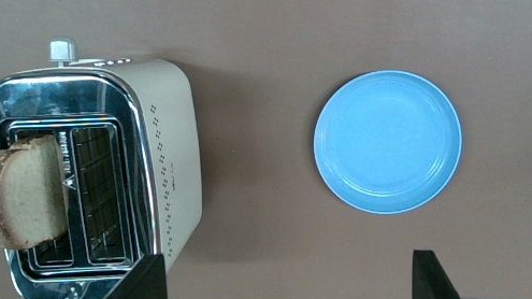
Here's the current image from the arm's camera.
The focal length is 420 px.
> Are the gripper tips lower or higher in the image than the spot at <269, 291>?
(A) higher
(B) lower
(A)
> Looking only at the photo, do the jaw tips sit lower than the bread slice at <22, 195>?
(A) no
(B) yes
(B)
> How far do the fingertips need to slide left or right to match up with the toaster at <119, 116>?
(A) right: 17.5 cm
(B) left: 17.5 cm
(B)
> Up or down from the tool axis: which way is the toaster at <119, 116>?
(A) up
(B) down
(A)
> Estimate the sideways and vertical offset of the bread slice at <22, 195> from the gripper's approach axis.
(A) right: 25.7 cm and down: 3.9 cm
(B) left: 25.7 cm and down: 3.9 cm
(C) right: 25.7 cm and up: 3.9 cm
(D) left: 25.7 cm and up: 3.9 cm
(B)
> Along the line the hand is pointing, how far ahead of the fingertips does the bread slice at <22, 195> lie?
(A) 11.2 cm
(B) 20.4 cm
(B)
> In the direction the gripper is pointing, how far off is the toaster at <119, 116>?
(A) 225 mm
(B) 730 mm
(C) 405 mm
(A)
